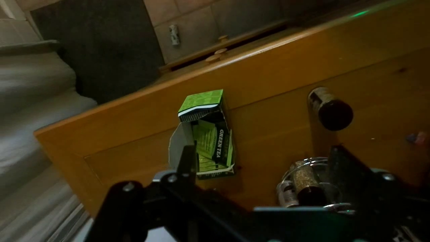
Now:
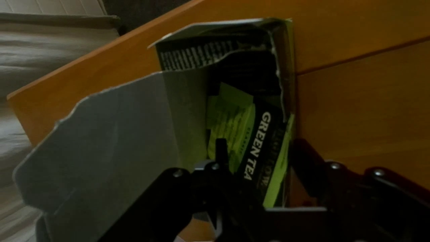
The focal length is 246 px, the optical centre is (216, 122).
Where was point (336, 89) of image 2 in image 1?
[245, 115]
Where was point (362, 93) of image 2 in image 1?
[255, 116]
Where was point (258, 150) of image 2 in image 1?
[220, 144]
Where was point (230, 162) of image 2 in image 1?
[210, 151]
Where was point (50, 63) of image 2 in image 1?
[3, 93]
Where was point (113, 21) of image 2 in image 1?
[52, 45]
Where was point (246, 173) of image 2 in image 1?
[217, 155]
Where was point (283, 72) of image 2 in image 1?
[226, 116]
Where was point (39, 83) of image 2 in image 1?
[69, 122]
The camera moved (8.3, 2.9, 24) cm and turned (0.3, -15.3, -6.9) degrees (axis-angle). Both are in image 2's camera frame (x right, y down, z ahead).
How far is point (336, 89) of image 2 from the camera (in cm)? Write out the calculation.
In image 1: (245, 115)
Lens distortion: small
Without the rotation = (245, 115) rotated by (-0.3, 15.3, 6.9) degrees = (316, 124)
Parallax in y = 124 − 89 = 35 px
Pixels from centre = 124 − 122 = 2 px
Depth = (focal length × move down − pixels from centre × move ahead) ÷ parallax = (246 × 2.9 − 2 × 24) ÷ 35 = (713.4 − 48) ÷ 35 = 665.4 ÷ 35 = 19.0 cm
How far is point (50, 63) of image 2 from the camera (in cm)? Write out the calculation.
In image 1: (3, 93)
Lens distortion: small
Without the rotation = (3, 93) rotated by (-0.3, 15.3, 6.9) degrees = (102, 81)
Parallax in x = 102 − 50 = 52 px
Pixels from centre = 102 − 216 = -114 px
Depth = (focal length × move right − pixels from centre × move ahead) ÷ parallax = (246 × 8.3 − (-114) × 24) ÷ 52 = (2041.8 − (-2736)) ÷ 52 = 4777.8 ÷ 52 = 91.9 cm
